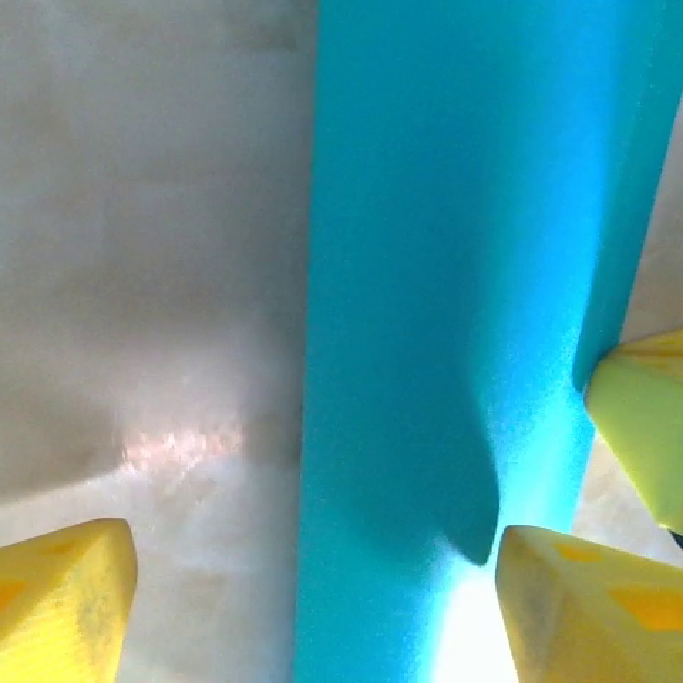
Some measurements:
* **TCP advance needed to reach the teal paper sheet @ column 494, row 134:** 31 mm
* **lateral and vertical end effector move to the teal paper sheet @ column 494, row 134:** 30 mm to the right; 63 mm up
